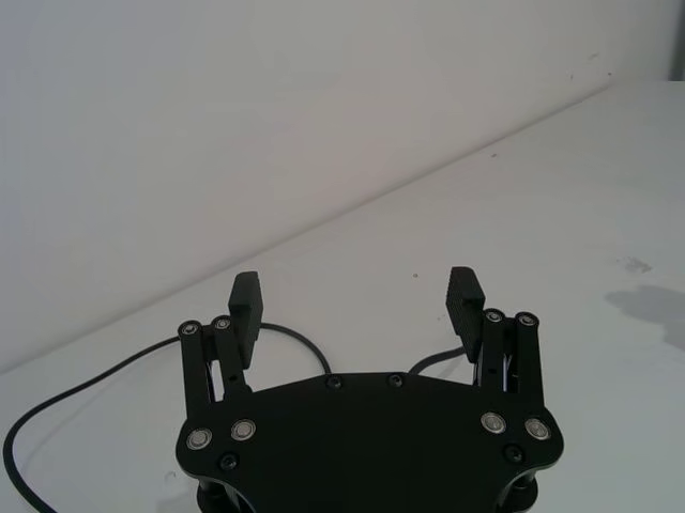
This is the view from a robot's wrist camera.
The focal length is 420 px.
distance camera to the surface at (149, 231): 0.383 meters.
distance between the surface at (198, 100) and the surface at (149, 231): 0.126 meters.
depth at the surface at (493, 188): 0.479 meters.
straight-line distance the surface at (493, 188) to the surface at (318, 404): 0.429 meters.
